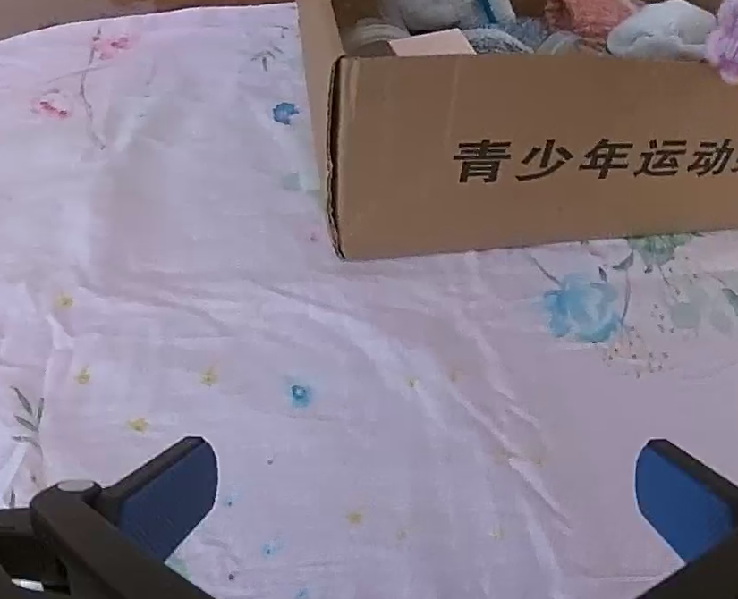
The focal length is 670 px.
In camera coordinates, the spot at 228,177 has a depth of 331 millimeters.
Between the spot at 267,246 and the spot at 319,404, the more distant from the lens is the spot at 267,246.
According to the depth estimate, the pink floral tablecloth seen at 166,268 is 294 millimeters from the camera.
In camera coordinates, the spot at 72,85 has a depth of 376 millimeters.
